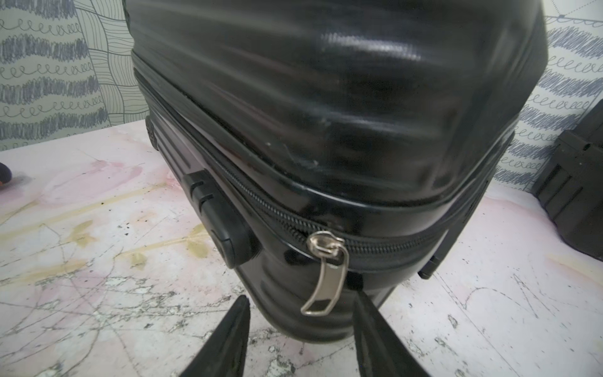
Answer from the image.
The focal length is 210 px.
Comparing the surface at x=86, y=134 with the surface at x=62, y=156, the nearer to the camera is the surface at x=62, y=156.
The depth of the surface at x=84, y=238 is 206 mm.
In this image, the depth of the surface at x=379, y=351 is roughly 65 mm.
